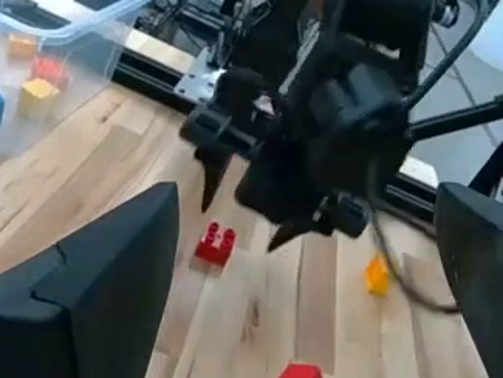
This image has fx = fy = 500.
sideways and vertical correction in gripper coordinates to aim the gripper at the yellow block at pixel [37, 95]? left: 22.3 centimetres / down: 8.1 centimetres
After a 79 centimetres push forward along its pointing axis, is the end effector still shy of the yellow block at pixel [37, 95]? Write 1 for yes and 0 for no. 0
